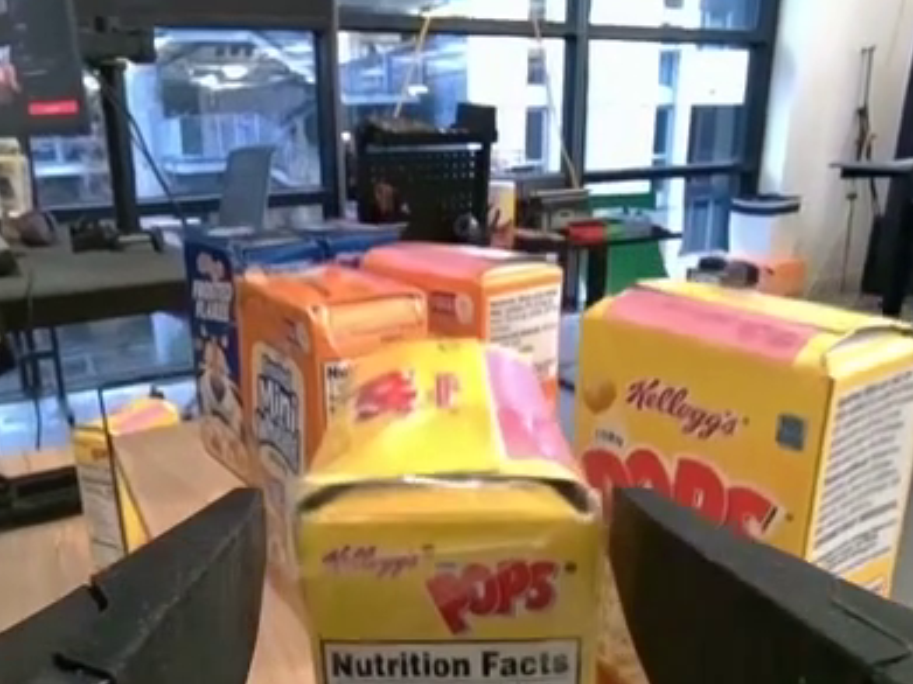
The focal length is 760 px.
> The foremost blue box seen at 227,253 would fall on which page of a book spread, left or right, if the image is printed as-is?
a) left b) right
a
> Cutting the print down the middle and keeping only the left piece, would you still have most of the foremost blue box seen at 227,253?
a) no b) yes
b
